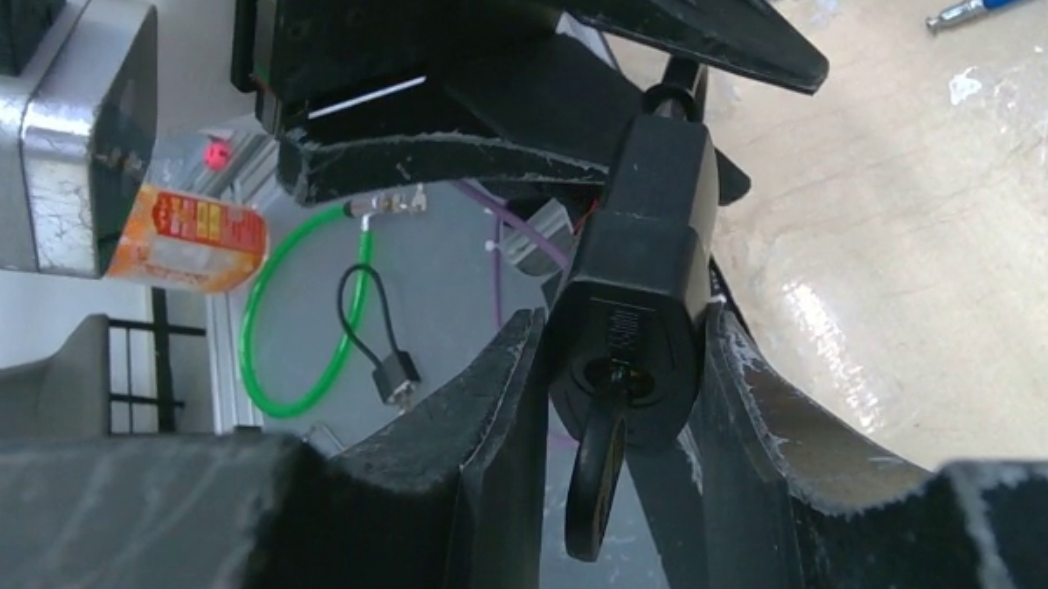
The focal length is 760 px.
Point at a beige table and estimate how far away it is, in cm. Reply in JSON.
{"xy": [1019, 294], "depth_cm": 37.7}
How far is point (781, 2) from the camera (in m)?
0.507
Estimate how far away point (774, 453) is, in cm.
7.6
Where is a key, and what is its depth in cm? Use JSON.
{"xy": [591, 495], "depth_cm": 11.9}
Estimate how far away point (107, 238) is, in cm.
13.4
